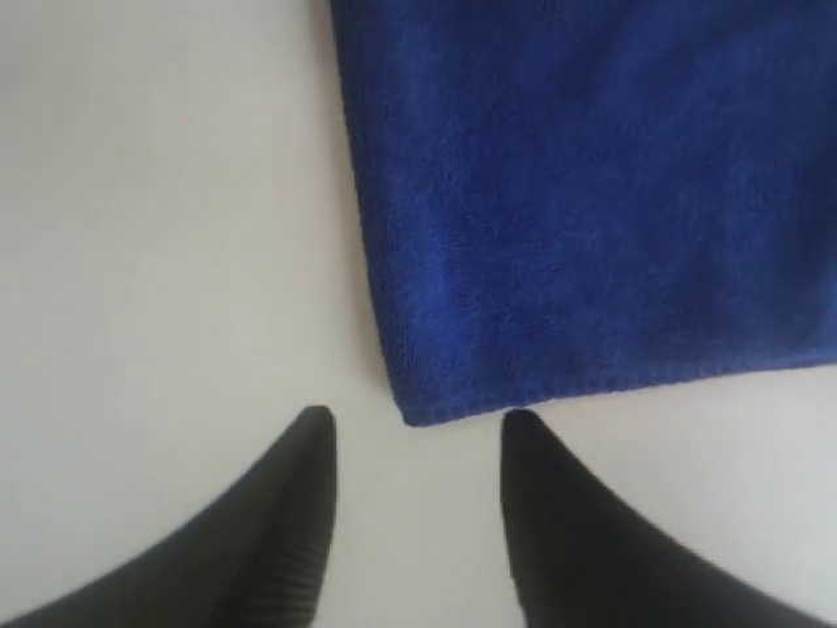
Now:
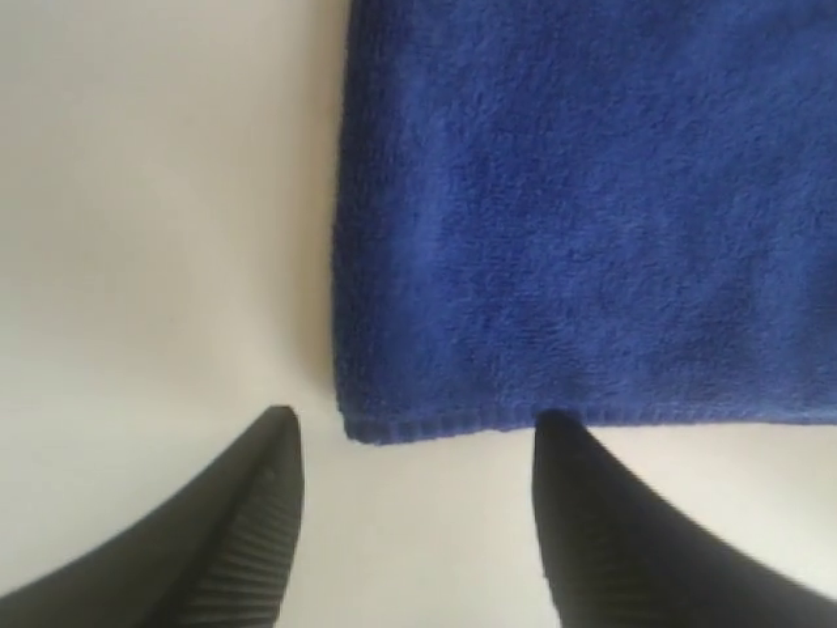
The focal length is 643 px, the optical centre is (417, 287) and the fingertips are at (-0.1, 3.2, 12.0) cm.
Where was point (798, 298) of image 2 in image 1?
[762, 265]
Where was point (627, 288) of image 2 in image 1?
[602, 283]
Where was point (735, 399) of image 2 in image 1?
[722, 355]
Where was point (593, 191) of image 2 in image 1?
[554, 217]
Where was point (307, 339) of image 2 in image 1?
[368, 351]
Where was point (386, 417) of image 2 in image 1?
[424, 406]
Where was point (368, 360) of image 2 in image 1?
[404, 369]
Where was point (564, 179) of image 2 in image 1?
[528, 214]
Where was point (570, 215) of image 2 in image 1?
[540, 238]
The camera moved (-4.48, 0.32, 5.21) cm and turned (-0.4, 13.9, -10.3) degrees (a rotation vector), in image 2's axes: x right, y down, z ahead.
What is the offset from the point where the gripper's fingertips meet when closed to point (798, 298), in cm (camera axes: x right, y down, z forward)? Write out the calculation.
Match in image 1: (762, 265)
Lens distortion: small
With the camera's turn undone = (762, 265) rotated by (0.4, -13.9, 10.3) degrees = (581, 306)
Parallax in x = 581 - 798 = -217 px
Pixels from centre = 581 - 417 = 164 px
Depth = (focal length * move right - pixels from centre * move ahead) / parallax = (643 * (-4.48) - 164 * 5.21) / (-217) = (-2880.64 - 854.44) / (-217) = -3735.08 / (-217) = 17.2 cm
Right of the camera = (x - centre x) * depth / focal length = (798 - 417) * 17.2 / 643 = 10.2 cm
Down from the camera = (y - centre y) * depth / focal length = (298 - 287) * 17.2 / 643 = 0.3 cm
From the fingertips = (right, down, depth) - fingertips = (10.2, 0.3, 17.2) - (-0.1, 3.2, 12.0) = (10.3, -2.9, 5.2) cm
Would the fingertips close on that exact spot? no
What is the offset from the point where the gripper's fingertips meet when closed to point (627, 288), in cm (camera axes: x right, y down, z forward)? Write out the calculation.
Match in image 1: (602, 283)
Lens distortion: small
With the camera's turn undone = (602, 283) rotated by (0.4, -13.9, 10.3) degrees = (440, 297)
Parallax in x = 440 - 627 = -187 px
Pixels from centre = 440 - 417 = 23 px
Depth = (focal length * move right - pixels from centre * move ahead) / parallax = (643 * (-4.48) - 23 * 5.21) / (-187) = (-2880.64 - 119.83) / (-187) = -3000.47 / (-187) = 16.0 cm
Right of the camera = (x - centre x) * depth / focal length = (627 - 417) * 16.0 / 643 = 5.2 cm
Down from the camera = (y - centre y) * depth / focal length = (288 - 287) * 16.0 / 643 = 0.0 cm
From the fingertips = (right, down, depth) - fingertips = (5.2, 0.0, 16.0) - (-0.1, 3.2, 12.0) = (5.3, -3.2, 4.0) cm
Would the fingertips close on that exact spot? no
